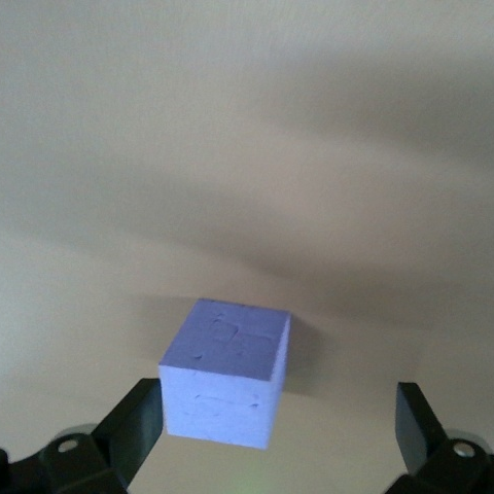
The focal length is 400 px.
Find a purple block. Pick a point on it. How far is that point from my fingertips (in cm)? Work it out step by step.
Where the fingertips would meet: pixel (279, 402), depth ≈ 16.4 cm
Purple block: pixel (225, 373), depth ≈ 20.7 cm
Ahead = object depth - fingertip depth = 20.7 - 16.4 = 4.3 cm
Right of the fingertips ≈ -3.1 cm
Down from the fingertips ≈ 0.1 cm
Total distance = √(ahead² + right² + down²) = √(4.3² + (-3.1)² + 0.1²) = 5.3 cm
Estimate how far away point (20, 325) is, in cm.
29.5
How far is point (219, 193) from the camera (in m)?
0.222
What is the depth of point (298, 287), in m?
0.244
